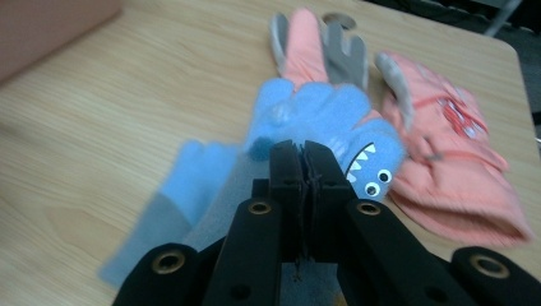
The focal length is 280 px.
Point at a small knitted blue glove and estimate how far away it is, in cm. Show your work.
Pixel: (322, 114)
Edge pixels: (255, 104), (402, 158)
Apparent size = √((402 - 255)² + (158 - 104)²) = 157 px
Physical size ≈ 6.2 cm
Depth = focal length × physical size / apparent size = 280 × 6.2 / 157 = 11.1 cm
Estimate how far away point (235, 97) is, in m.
0.289
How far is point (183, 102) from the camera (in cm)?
27.8
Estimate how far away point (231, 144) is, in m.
0.250
